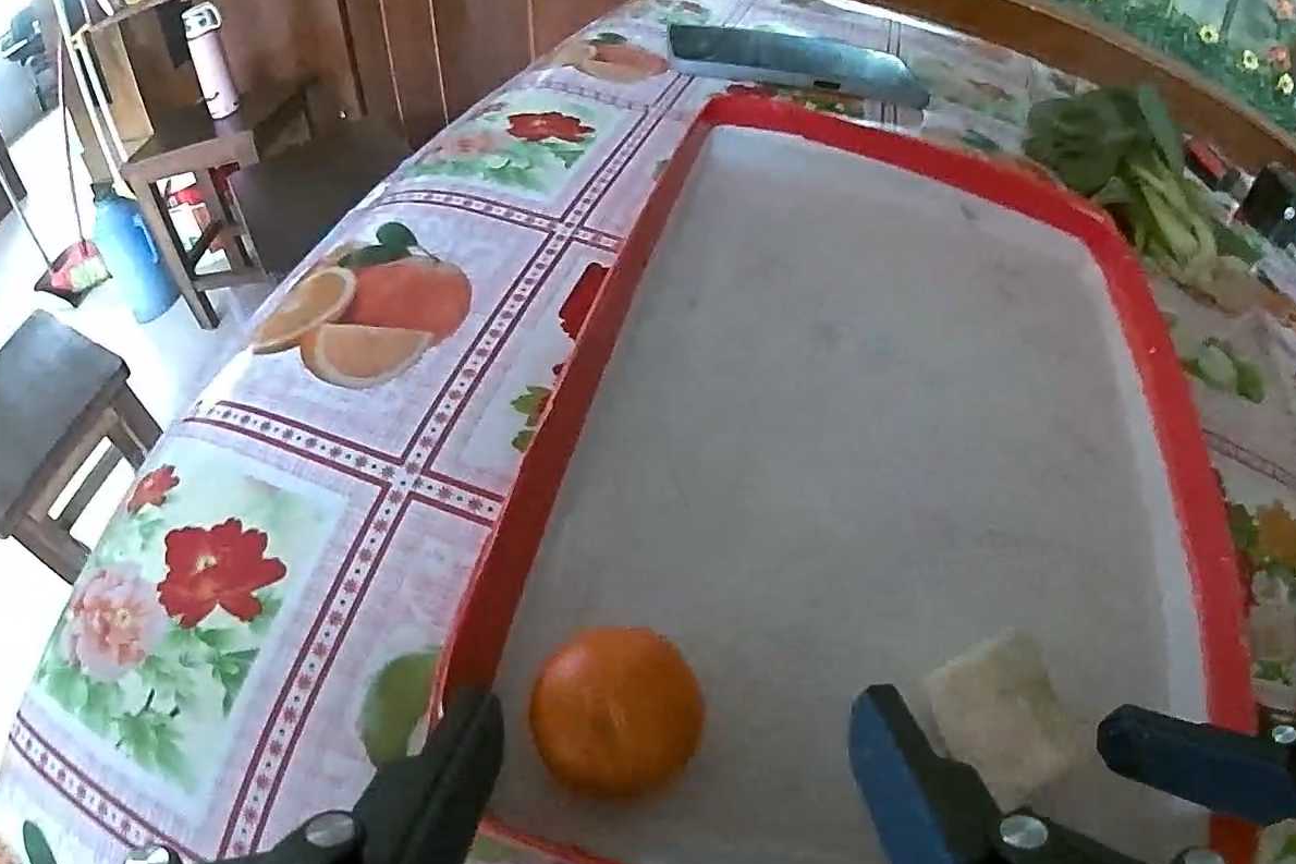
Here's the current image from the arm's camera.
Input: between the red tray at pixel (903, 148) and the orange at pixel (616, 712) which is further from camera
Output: The red tray.
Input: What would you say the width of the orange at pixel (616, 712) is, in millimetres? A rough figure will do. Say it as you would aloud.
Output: Thirty-five millimetres.
